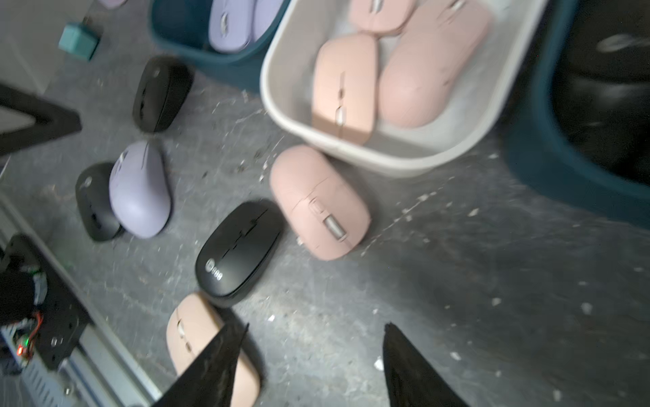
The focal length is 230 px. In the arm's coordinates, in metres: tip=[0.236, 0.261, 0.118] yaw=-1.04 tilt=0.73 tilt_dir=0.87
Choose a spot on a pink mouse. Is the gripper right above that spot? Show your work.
Pink mouse: at (323, 209)
Spot straight below the gripper: (349, 295)
Offset right in the image: about -0.014 m
Offset up in the image: about 0.064 m
Image right, in the arm's axes = (cos(yaw), sin(yaw)) = (cos(-1.04), sin(-1.04)) = (0.506, -0.862)
Image up, in the arm's axes = (-sin(yaw), cos(yaw)) = (0.862, 0.506)
Move = offset right * image right + offset up * image up = -0.014 * (0.506, -0.862) + 0.064 * (0.862, 0.506) = (0.048, 0.044) m
Target = tip + move = (0.236, 0.261) + (0.048, 0.044) = (0.284, 0.305) m
Length of the move = sqrt(0.048^2 + 0.044^2) = 0.065 m
Lined up (within 0.02 m)? 0.065 >= 0.02, so no
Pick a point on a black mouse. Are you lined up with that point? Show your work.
Black mouse: at (235, 253)
Spot straight below the gripper: (349, 295)
Offset right in the image: about -0.096 m
Offset up in the image: about 0.033 m
Image right, in the arm's axes = (cos(yaw), sin(yaw)) = (cos(-1.04), sin(-1.04)) = (0.506, -0.862)
Image up, in the arm's axes = (-sin(yaw), cos(yaw)) = (0.862, 0.506)
Move = offset right * image right + offset up * image up = -0.096 * (0.506, -0.862) + 0.033 * (0.862, 0.506) = (-0.020, 0.099) m
Target = tip + move = (0.236, 0.261) + (-0.020, 0.099) = (0.216, 0.360) m
Length of the move = sqrt((-0.020)^2 + 0.099^2) = 0.101 m
Lined up (within 0.02 m)? 0.101 >= 0.02, so no
